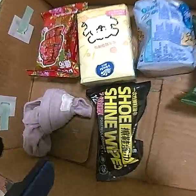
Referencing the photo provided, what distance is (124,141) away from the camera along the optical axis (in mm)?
207

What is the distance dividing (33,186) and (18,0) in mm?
250

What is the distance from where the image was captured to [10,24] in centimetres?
24.2

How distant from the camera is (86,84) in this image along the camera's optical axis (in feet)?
0.765

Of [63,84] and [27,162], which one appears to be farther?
[63,84]

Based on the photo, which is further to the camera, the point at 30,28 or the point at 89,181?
the point at 30,28

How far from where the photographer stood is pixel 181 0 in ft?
0.689

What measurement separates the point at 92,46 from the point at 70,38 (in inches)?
1.62

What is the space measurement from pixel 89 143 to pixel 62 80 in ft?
0.314

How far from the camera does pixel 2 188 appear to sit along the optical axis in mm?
333

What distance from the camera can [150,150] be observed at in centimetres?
22.8

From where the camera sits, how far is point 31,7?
26.5 centimetres

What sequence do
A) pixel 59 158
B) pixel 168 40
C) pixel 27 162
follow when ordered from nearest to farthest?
1. pixel 168 40
2. pixel 27 162
3. pixel 59 158

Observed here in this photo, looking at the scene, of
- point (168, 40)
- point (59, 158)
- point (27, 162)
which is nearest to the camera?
point (168, 40)

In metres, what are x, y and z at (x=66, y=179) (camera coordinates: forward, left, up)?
(0.207, 0.038, -0.090)

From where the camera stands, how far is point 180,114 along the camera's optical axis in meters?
0.219

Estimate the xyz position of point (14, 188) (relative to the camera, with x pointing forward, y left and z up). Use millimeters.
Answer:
(81, 41, -41)

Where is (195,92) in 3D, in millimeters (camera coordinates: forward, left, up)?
(176, -94, 6)

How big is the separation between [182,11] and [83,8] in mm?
130

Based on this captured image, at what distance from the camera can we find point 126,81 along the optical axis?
231 millimetres

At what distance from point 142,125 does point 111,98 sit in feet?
0.163

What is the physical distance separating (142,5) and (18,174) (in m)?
0.237
